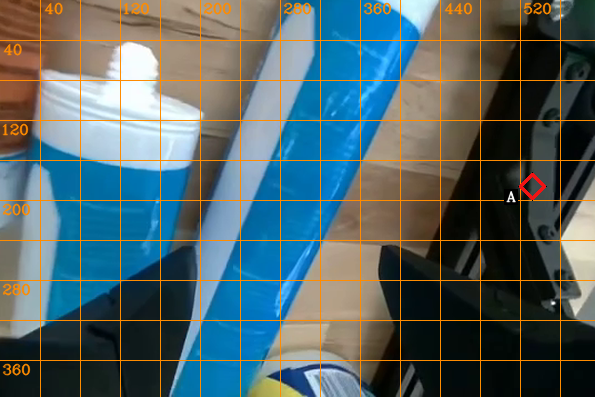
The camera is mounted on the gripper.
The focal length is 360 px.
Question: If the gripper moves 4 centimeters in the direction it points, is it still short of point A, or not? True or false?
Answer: true

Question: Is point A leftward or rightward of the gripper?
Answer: right

